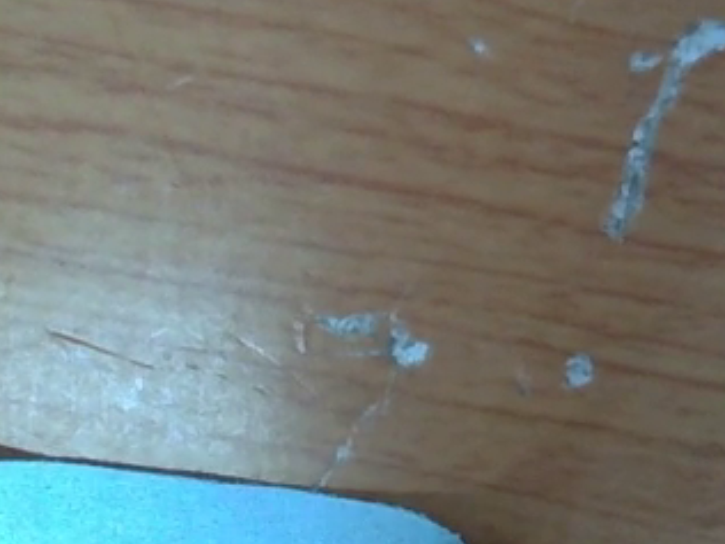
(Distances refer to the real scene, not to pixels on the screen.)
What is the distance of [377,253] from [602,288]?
0.021 m

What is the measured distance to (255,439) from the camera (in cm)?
9.3

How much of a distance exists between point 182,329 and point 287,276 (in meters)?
0.012

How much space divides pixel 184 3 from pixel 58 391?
0.041 m

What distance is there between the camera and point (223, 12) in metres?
0.080

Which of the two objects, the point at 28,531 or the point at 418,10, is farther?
the point at 28,531

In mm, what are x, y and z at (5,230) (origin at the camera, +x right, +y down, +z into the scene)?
(-34, -4, 90)

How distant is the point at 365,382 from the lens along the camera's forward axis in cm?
8.9

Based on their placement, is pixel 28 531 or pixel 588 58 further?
pixel 28 531

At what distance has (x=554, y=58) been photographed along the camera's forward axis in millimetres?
77

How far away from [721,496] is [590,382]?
0.061ft

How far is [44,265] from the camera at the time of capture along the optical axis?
0.091 m

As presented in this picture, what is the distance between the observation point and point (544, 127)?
0.079 meters

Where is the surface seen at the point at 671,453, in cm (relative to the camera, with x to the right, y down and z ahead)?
(3.1, 1.8, 8.6)

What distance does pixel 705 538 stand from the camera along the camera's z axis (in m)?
0.088

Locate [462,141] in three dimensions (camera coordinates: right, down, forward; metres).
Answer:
(0.009, -0.012, 0.080)

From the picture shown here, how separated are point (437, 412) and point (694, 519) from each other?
1.13 inches

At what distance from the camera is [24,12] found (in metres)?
0.084

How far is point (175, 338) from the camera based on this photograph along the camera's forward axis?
0.091 m

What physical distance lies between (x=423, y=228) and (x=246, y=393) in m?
0.025
